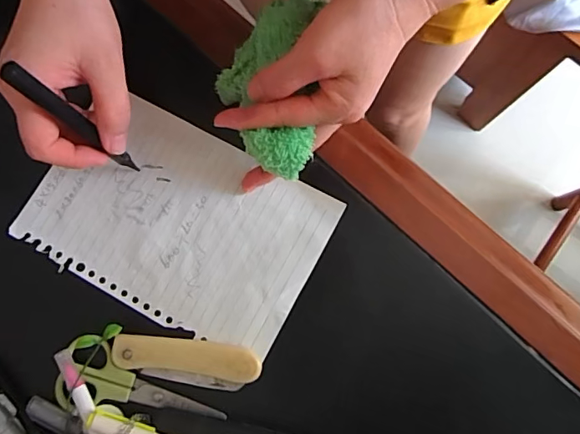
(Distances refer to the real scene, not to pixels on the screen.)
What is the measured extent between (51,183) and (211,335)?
0.167 metres

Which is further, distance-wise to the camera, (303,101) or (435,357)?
(435,357)

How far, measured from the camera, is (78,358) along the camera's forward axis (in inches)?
12.73

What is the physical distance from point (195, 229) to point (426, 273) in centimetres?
16.9

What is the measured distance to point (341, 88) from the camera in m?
0.289

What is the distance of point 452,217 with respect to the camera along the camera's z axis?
362 mm

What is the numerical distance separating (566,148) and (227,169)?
1.318 meters

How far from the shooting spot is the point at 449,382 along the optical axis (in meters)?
0.340

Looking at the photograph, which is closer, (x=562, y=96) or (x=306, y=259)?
(x=306, y=259)

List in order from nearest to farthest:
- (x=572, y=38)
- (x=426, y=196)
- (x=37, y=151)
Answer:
(x=37, y=151), (x=426, y=196), (x=572, y=38)

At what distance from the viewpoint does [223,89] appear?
1.130ft

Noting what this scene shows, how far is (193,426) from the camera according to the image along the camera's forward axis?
1.027ft

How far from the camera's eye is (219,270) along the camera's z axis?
1.140ft

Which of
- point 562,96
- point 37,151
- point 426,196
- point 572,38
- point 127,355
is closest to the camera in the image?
point 37,151

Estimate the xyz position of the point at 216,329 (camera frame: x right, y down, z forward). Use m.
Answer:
(-0.052, 0.078, 0.340)

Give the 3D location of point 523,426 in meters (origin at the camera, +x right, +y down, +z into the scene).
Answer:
(0.151, 0.136, 0.337)

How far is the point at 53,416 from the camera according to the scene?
31.8 centimetres

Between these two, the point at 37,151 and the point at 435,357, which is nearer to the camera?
the point at 37,151

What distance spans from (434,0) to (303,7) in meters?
0.085

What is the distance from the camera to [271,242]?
0.354 metres

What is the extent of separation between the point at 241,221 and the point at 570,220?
92.7cm

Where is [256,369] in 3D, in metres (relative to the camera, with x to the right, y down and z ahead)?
(-0.023, 0.102, 0.328)

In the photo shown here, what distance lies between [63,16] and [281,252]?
8.14 inches
